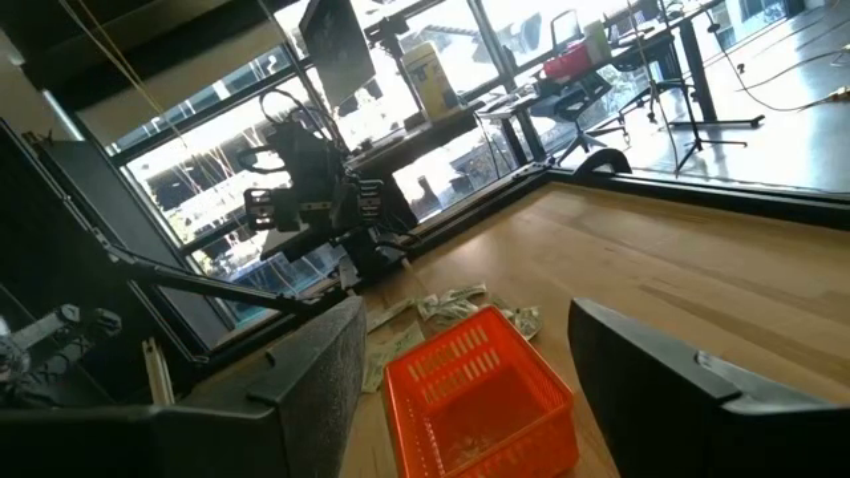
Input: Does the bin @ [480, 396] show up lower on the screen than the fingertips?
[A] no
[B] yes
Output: [B] yes
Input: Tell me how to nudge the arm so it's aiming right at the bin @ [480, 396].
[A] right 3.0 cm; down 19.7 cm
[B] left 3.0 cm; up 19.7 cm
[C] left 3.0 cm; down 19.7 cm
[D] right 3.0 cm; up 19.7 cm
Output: [A] right 3.0 cm; down 19.7 cm
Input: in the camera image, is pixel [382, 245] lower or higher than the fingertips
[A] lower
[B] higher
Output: [B] higher
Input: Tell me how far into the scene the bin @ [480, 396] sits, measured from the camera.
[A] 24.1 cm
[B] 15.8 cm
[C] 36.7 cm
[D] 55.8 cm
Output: [C] 36.7 cm
